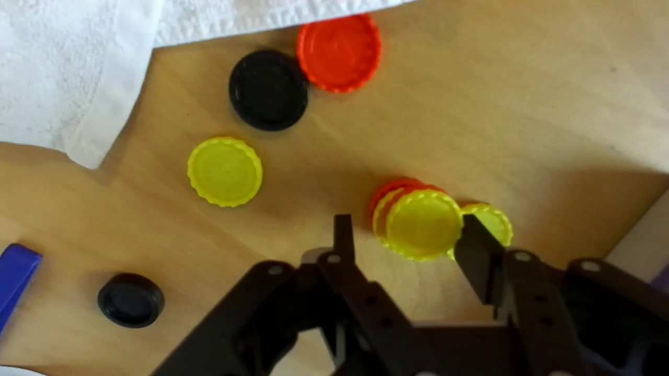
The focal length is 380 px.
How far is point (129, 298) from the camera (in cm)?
19.7
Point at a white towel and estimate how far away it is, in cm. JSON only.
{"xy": [77, 45], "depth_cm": 14.0}
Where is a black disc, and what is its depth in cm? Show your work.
Pixel: (268, 80)
Edges: (268, 50), (268, 130)
Size in the image = 130 - 50 = 80 px
True size ≈ 3.1 cm
Distance from the camera = focal length · true size / size in the image = 380 · 3.1 / 80 = 14.7 cm
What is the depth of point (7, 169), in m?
0.175
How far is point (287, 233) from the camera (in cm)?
18.5
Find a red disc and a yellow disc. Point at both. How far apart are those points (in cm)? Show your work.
Red disc: at (337, 42), depth ≈ 14.3 cm
Yellow disc: at (223, 161), depth ≈ 16.5 cm
Offset across the image ≈ 6.5 cm
Depth offset = 16.5 - 14.3 = 2.2 cm
Straight-line distance = √(offset across the image² + depth offset²) = √(6.5² + 2.2²) = 6.9 cm
